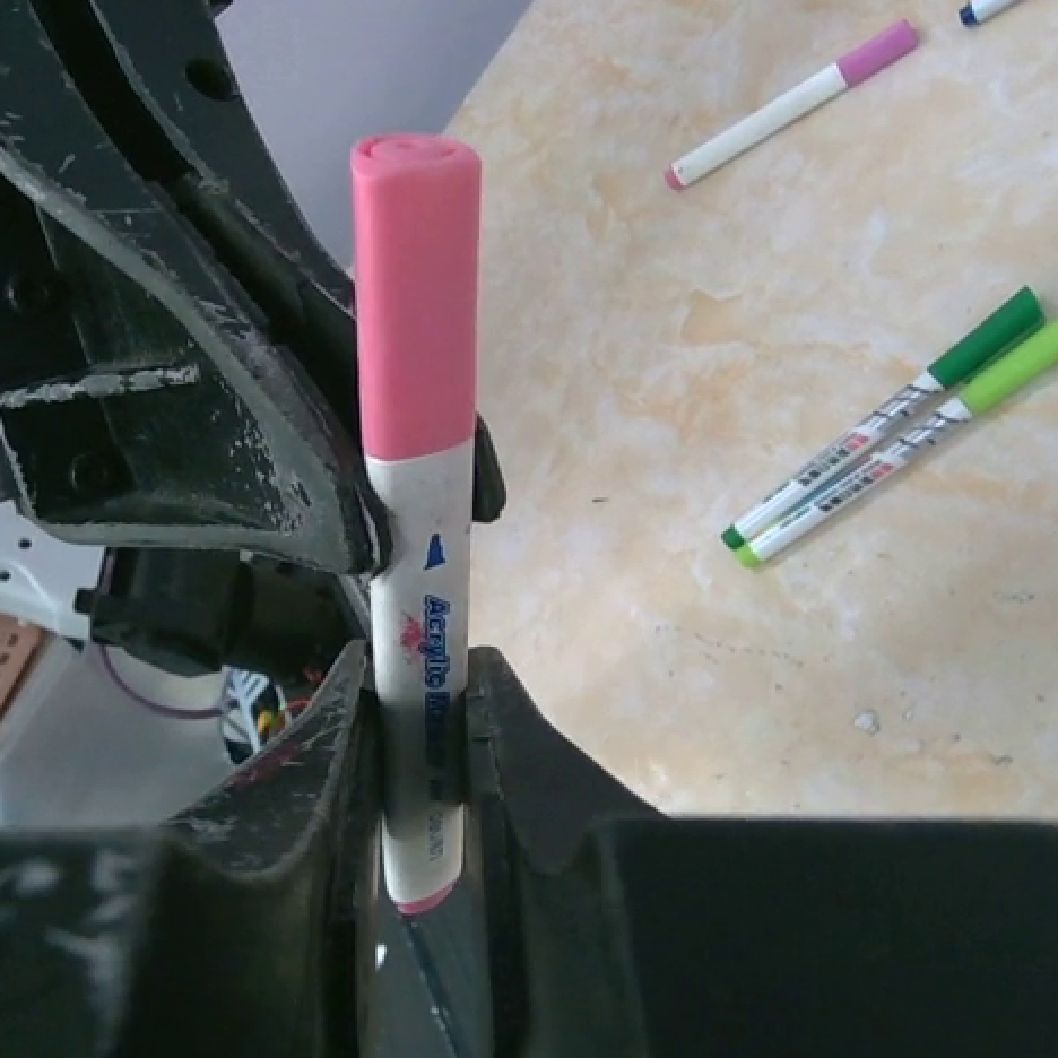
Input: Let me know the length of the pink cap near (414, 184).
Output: 3.2 centimeters.
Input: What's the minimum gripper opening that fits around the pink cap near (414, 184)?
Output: 1.2 centimeters.
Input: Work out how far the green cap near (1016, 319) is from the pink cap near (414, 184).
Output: 30.8 centimeters.
